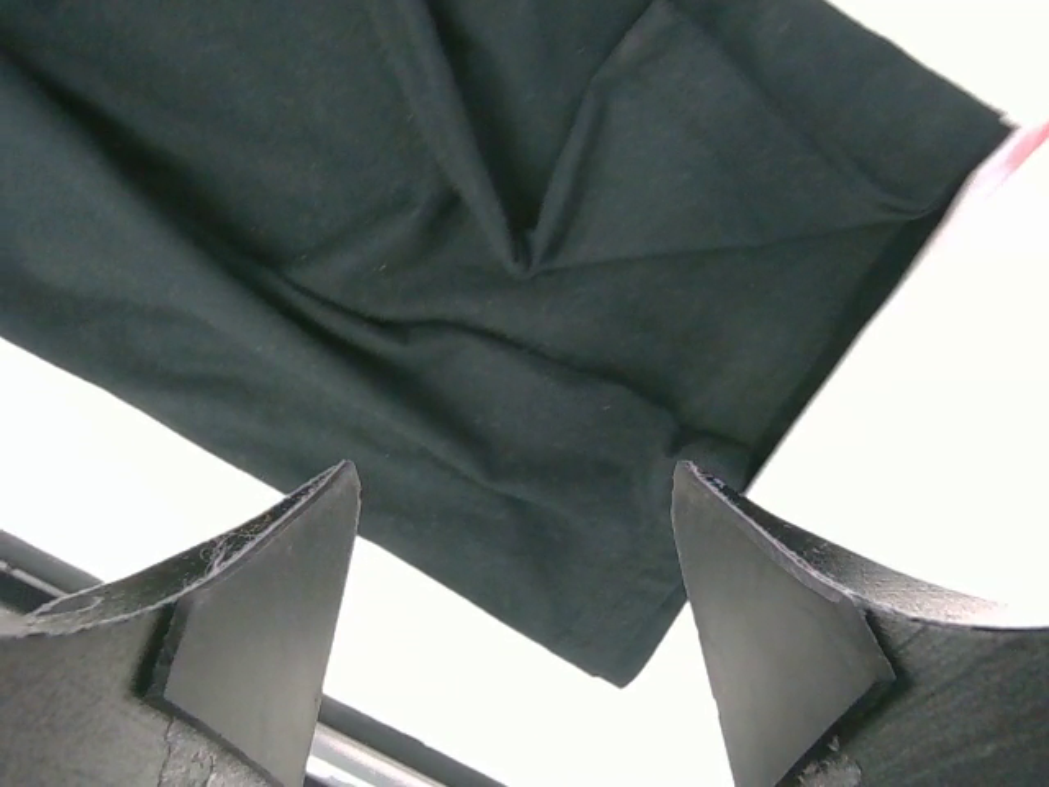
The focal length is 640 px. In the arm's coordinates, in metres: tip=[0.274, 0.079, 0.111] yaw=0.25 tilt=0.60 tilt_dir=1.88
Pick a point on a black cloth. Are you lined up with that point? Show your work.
Black cloth: at (518, 254)
Spot straight below the gripper: (525, 386)
Error right in the picture ≈ -0.002 m
Error up in the picture ≈ 0.047 m
Picture right, in the arm's axes = (cos(yaw), sin(yaw)) = (cos(0.25), sin(0.25)) = (0.969, 0.247)
Picture up, in the arm's axes = (-sin(yaw), cos(yaw)) = (-0.247, 0.969)
Move = error right × picture right + error up × picture up = -0.002 × (0.969, 0.247) + 0.047 × (-0.247, 0.969) = (-0.014, 0.045) m
Target = tip + move = (0.274, 0.079) + (-0.014, 0.045) = (0.260, 0.124) m
Length of the move = √((-0.014)² + 0.045²) = 0.047 m
Lined up (within 0.02 m)? 0.047 ≥ 0.02, so no
